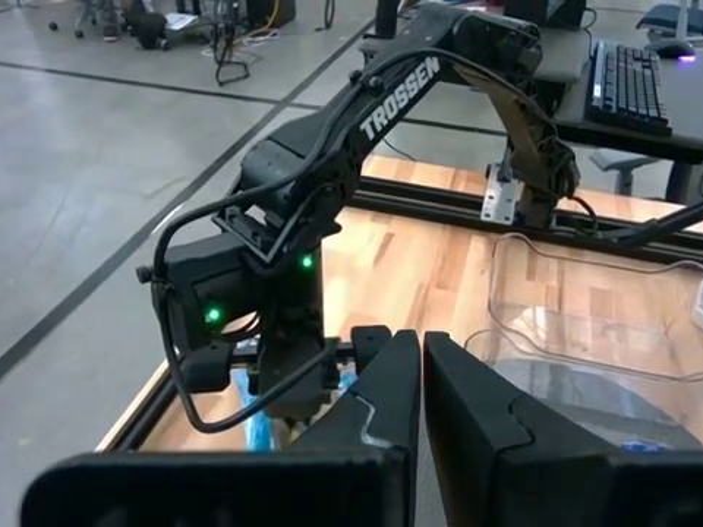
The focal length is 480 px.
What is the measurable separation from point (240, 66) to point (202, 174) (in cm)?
150.2

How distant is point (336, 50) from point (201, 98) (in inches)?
50.82

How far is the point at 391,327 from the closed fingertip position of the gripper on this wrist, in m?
0.50

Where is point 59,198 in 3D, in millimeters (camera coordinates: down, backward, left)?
(-313, -2350, 1403)

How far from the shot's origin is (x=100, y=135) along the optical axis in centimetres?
281.3

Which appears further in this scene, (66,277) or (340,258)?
(66,277)

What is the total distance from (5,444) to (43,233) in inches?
41.28

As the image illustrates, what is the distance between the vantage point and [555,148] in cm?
62.8

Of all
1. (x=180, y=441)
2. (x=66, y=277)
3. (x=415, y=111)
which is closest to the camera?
(x=180, y=441)

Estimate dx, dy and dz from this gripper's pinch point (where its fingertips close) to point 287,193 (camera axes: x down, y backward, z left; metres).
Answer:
(-0.067, -0.218, 0.059)

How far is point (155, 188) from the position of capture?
2.41 m

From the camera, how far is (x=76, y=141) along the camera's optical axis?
277.0cm

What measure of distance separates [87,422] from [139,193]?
1247 millimetres

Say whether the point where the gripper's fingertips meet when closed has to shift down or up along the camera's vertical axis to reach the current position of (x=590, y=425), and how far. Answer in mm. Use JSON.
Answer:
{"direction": "down", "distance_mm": 152}

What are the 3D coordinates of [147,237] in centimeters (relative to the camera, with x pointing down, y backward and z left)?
(-11.1, -210.9, 88.5)

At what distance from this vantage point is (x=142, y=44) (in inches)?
151.73

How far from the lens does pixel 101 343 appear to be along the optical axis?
167.7 centimetres

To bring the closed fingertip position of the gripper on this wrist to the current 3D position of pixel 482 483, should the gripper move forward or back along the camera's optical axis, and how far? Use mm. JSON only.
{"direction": "back", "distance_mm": 45}

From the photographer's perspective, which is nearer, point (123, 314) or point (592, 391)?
point (592, 391)

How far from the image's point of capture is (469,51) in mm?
408

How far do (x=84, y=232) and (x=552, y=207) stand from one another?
6.799ft

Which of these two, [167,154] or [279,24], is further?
[279,24]

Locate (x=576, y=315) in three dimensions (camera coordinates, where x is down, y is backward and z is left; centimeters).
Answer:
(6.9, -60.9, -29.7)

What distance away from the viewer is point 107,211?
2263 mm

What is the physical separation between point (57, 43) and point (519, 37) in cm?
465.5

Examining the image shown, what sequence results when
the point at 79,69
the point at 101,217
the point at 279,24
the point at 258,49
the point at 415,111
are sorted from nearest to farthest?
the point at 101,217 < the point at 415,111 < the point at 79,69 < the point at 258,49 < the point at 279,24

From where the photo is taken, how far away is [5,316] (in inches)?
70.17
